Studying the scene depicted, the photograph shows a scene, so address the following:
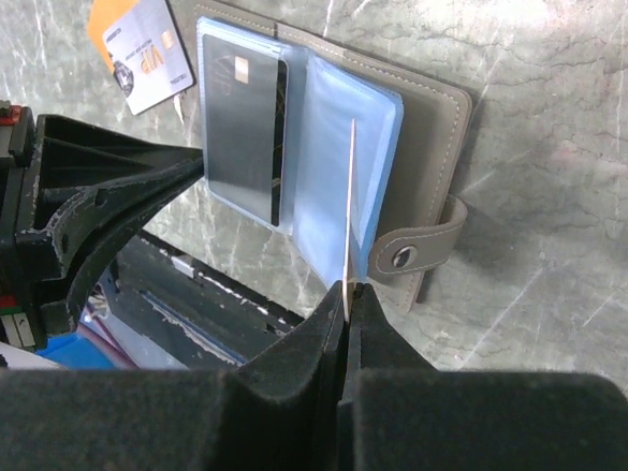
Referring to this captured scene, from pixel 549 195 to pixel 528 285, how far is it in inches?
1.49

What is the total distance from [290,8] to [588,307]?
17.3 cm

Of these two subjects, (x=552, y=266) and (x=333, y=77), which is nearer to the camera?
(x=552, y=266)

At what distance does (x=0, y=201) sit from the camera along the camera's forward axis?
19.5 cm

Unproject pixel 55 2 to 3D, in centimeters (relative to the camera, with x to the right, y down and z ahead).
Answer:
(-18.7, -17.0, 36.1)

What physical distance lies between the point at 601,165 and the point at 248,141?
0.158 metres

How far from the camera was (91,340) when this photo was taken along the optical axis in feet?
1.971

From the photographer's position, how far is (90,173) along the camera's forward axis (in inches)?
9.44

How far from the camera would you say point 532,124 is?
0.149 metres

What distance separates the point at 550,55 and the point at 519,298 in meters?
0.091

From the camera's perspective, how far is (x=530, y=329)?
0.178 metres

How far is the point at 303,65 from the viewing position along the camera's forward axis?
200 mm

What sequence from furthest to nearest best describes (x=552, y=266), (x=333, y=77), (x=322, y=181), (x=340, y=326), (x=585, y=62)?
(x=322, y=181) → (x=333, y=77) → (x=552, y=266) → (x=585, y=62) → (x=340, y=326)

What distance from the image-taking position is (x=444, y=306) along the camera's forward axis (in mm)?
205

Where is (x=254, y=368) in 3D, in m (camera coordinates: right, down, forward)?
(-0.010, 0.022, 0.079)

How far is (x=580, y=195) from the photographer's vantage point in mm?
146

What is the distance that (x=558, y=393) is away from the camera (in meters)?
0.030

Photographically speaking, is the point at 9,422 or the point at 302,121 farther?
the point at 302,121

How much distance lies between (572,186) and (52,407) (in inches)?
6.14

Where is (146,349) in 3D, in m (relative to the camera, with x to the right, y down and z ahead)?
(-0.169, 0.117, 0.501)

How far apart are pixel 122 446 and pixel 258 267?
0.271 metres

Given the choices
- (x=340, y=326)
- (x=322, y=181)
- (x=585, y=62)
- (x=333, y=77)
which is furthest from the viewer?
(x=322, y=181)

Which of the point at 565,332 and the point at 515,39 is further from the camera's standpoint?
the point at 565,332
